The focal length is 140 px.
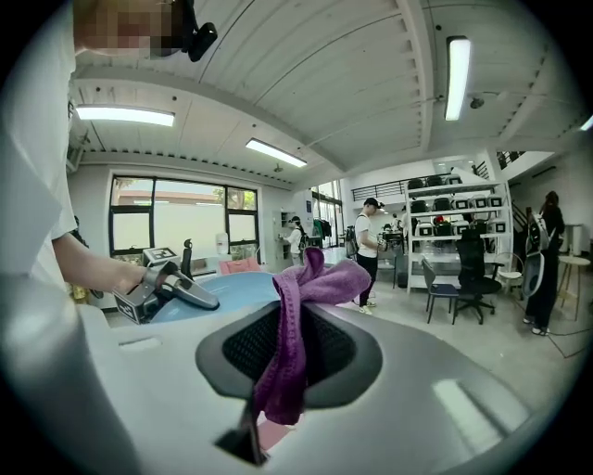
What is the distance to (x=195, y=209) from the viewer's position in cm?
283.9

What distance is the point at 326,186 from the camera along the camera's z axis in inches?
237.56

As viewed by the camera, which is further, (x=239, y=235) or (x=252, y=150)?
(x=239, y=235)

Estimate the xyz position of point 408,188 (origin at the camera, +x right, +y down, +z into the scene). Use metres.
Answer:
(2.115, -0.817, 2.086)

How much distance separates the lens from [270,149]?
2.00m

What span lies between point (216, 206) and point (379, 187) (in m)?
7.16

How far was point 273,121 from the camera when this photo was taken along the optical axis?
5.564ft

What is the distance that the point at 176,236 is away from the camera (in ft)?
8.24

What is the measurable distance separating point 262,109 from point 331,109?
96.5cm

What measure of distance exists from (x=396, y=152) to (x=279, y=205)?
11.052 feet

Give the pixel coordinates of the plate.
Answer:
[223, 292]

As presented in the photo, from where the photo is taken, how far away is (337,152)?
2736 millimetres

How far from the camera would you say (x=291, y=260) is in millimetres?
3849

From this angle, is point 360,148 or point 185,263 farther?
point 360,148

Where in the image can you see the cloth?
[298,311]

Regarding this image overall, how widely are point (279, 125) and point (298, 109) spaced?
14.31 inches

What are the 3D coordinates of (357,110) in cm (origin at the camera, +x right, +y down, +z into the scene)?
(93.3, -177.7, 154.4)

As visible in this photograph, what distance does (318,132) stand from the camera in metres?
2.10

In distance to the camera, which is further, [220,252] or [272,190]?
[272,190]
